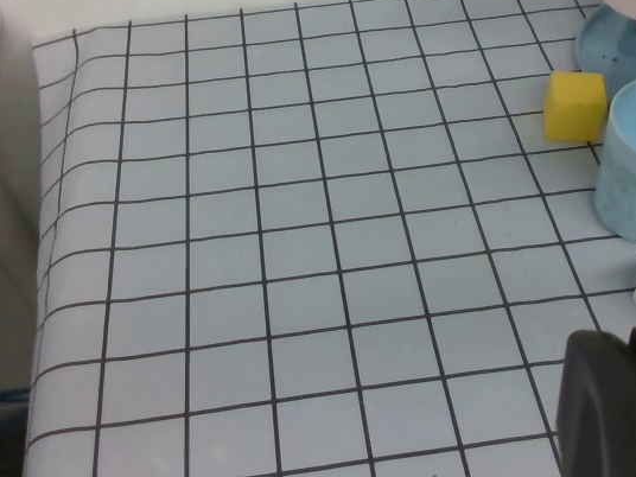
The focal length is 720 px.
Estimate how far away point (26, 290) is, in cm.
88.7
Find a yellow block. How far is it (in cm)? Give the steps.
Pixel: (576, 96)
Endpoints: (575, 72), (575, 140)
Apparent size = 140 − 72 = 68 px
True size ≈ 5.2 cm
Distance = focal length × true size ÷ apparent size = 720 × 5.2 ÷ 68 = 55.1 cm
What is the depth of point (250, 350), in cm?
45.1
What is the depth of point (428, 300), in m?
0.472
